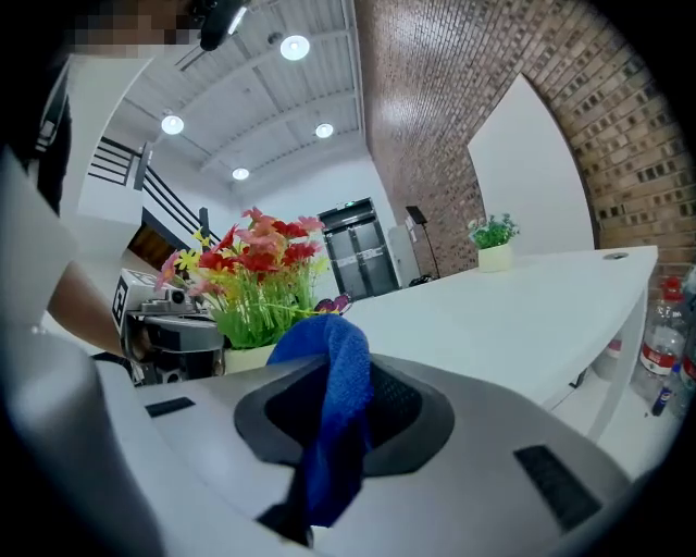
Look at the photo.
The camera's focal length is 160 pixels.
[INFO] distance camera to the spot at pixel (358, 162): 5.306 m.
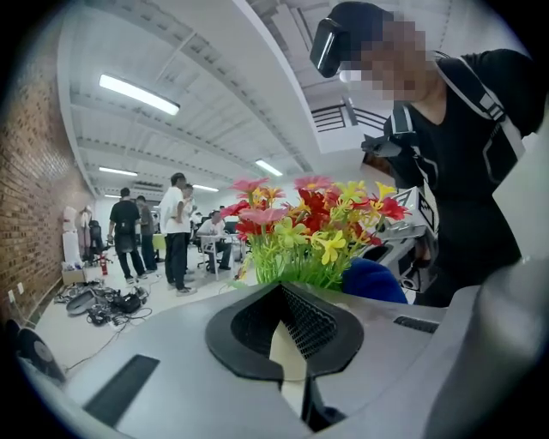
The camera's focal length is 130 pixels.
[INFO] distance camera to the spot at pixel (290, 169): 4.678 m.
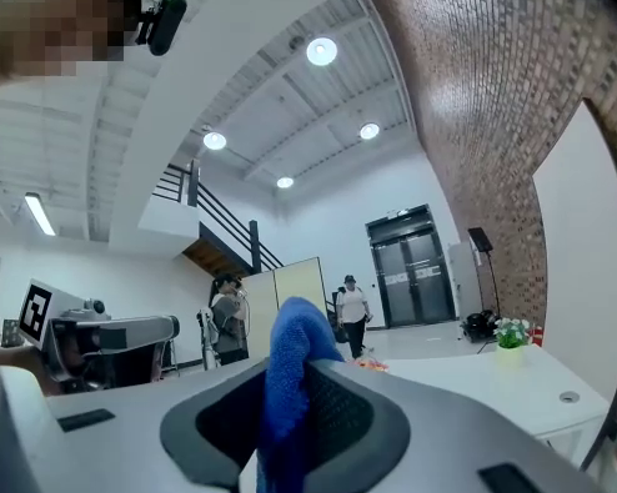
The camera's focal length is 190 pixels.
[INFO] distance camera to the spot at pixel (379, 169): 5.947 m.
